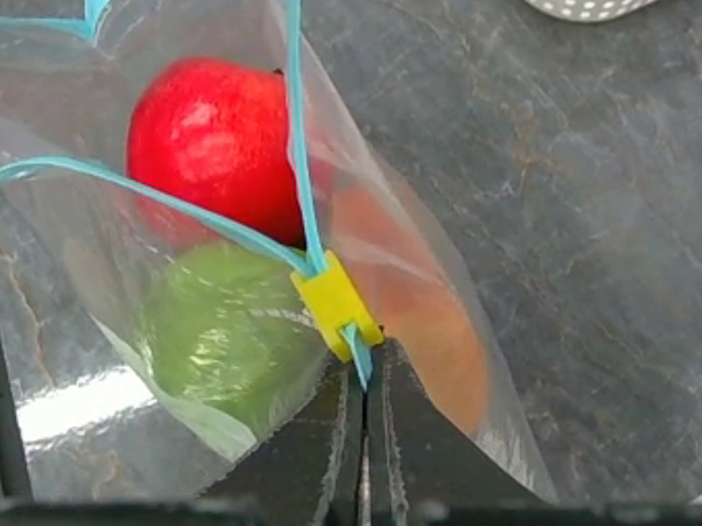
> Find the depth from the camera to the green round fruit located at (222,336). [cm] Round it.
24 cm
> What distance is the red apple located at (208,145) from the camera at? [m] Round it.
0.27 m
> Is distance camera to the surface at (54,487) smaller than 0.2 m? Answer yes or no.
no
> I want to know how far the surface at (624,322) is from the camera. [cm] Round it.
42 cm
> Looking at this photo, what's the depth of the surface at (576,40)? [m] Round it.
0.49 m
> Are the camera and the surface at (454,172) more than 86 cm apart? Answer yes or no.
no
